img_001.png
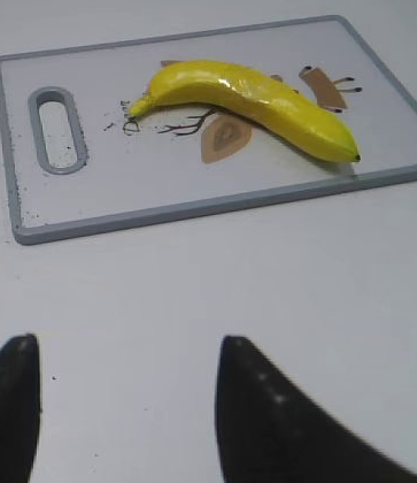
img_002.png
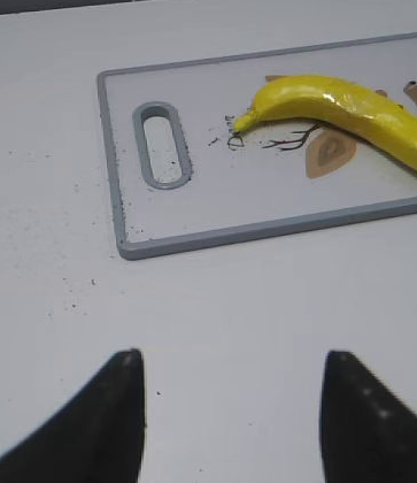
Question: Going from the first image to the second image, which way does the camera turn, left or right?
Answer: left

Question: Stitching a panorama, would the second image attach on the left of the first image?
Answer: yes

